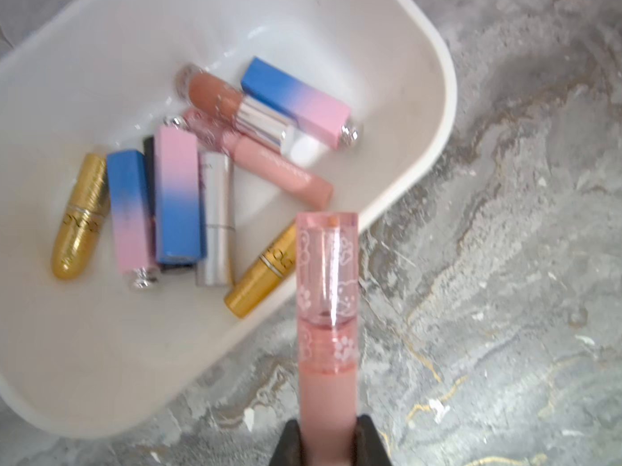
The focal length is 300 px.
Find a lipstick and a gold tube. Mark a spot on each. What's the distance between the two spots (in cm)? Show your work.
Lipstick: at (251, 156), depth ~ 17.9 cm
Gold tube: at (87, 206), depth ~ 18.2 cm
Difference in the image plane ~ 10.4 cm
Depth difference = 18.2 - 17.9 = 0.3 cm
Distance = sqrt(difference in the image plane**2 + depth difference**2) = sqrt(10.4**2 + 0.3**2) = 10.4 cm
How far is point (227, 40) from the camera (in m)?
0.195
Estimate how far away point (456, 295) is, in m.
0.190
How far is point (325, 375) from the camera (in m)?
0.077
